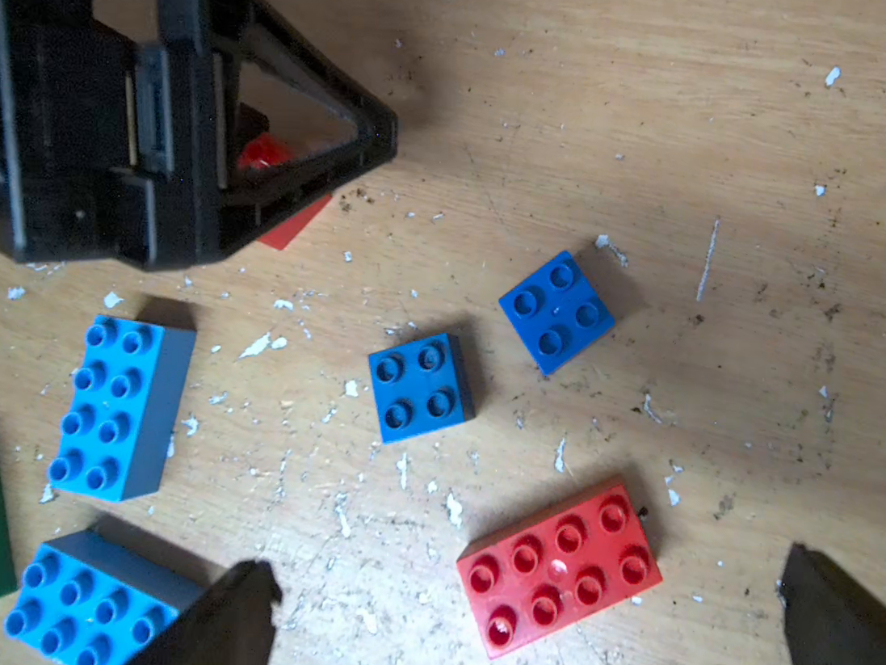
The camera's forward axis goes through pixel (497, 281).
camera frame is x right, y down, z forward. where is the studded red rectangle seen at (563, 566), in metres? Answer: (0.017, 0.088, 0.179)
